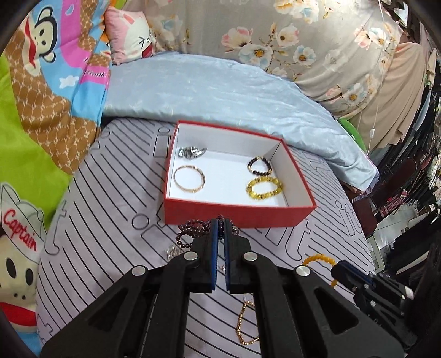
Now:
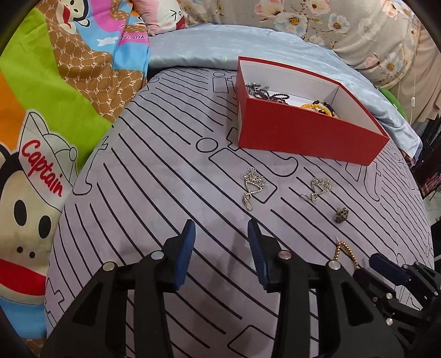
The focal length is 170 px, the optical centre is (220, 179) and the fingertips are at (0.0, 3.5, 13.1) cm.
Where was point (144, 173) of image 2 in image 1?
[95, 244]
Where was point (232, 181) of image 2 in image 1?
[158, 256]
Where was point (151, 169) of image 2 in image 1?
[100, 241]
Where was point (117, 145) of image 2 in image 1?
[73, 213]
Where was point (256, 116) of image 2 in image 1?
[173, 209]
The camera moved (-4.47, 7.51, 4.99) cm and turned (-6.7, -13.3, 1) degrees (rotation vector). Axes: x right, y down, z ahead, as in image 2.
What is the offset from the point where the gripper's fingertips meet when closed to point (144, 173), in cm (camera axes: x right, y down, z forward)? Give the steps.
Match in image 1: (95, 244)
Lens distortion: too large to triangulate
Depth by eye ≈ 16.5 cm
Right of the camera ≈ -8.0 cm
Down from the camera ≈ -0.6 cm
Offset = (right, down, depth) - fingertips = (-8.0, -0.6, 16.5) - (0.0, 3.5, 13.1) = (-8.0, -4.1, 3.4) cm
Would closing now pinch that exact spot? no
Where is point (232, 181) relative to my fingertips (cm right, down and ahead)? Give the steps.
Match in image 1: (158, 256)
Lens distortion: too large to triangulate
Depth by eye ≈ 17.0 cm
Right of the camera = (x - centre x) * depth / focal length = (232 - 220) * 17.0 / 170 = 1.2 cm
Down from the camera = (y - centre y) * depth / focal length = (181 - 179) * 17.0 / 170 = 0.2 cm
Offset = (right, down, depth) - fingertips = (1.2, 0.2, 17.0) - (0.0, 3.5, 13.1) = (1.2, -3.3, 3.9) cm
Would closing now pinch that exact spot? no
